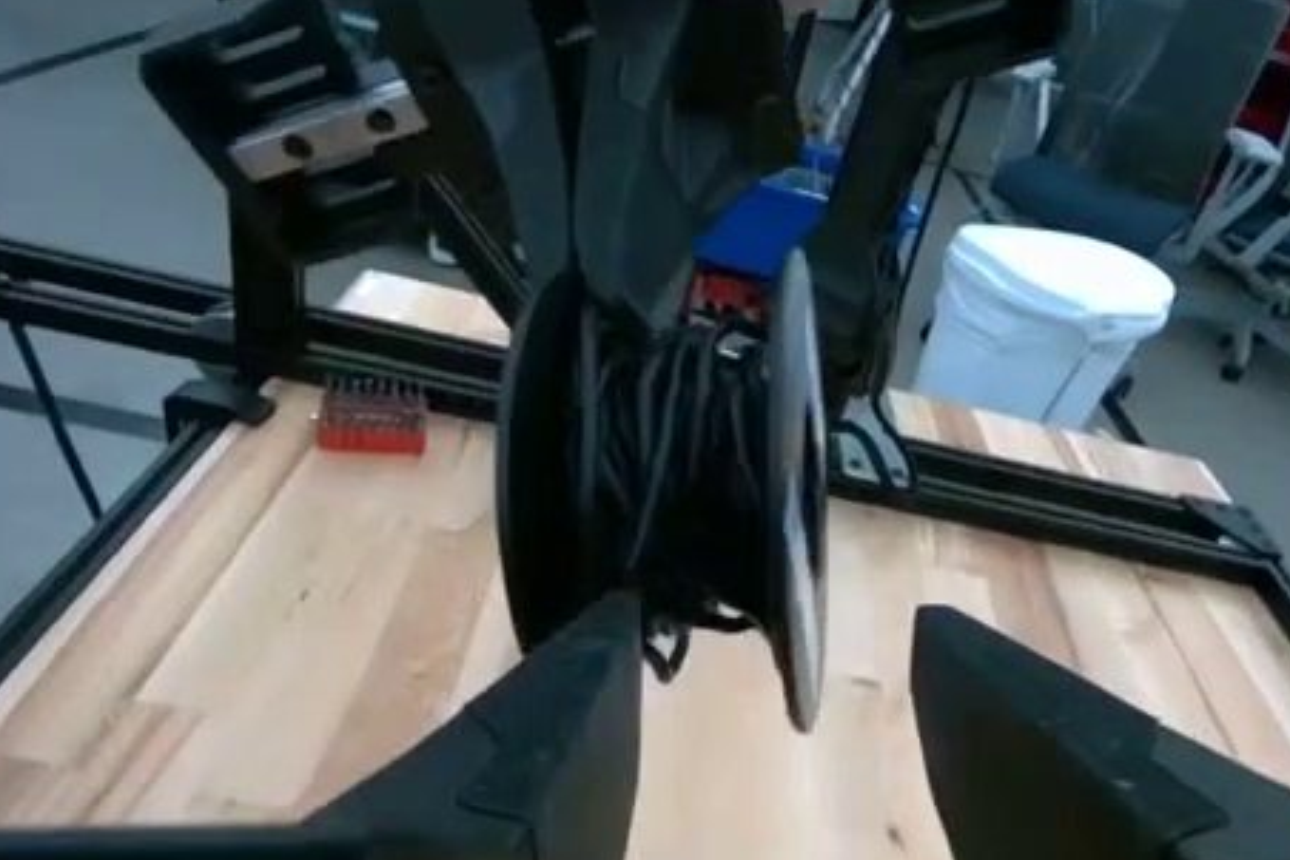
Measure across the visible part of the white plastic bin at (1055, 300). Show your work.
Real span: about 36.9 cm
Opposite edges: (938, 299), (1131, 348)
Span in the image = sqrt((1131 - 938)^2 + (348 - 299)^2) = 199 px
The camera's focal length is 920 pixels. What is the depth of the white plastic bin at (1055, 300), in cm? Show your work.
Depth = focal length * real span / span in the image = 920 * 36.9 / 199 = 170.6 cm
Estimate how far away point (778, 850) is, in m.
0.412
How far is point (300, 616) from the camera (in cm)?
45.5
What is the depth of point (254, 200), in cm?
19.5
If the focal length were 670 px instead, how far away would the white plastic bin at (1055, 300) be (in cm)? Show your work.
Depth = focal length * real span / span in the image = 670 * 36.9 / 199 = 124.2 cm
